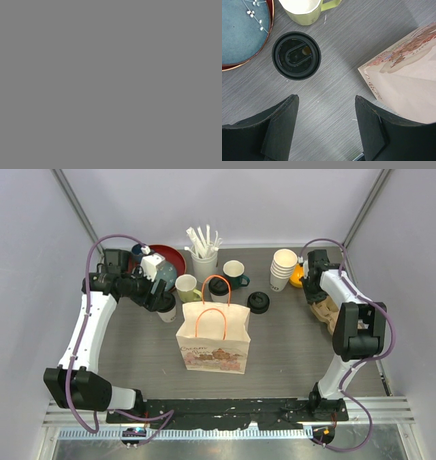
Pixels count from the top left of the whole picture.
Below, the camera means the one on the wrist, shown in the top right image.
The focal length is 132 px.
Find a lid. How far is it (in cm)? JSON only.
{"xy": [296, 55], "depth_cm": 23.2}
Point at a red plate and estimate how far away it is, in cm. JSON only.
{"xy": [272, 9], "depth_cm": 29.9}
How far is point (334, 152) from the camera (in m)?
0.399
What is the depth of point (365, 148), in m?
0.111
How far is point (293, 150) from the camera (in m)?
0.386
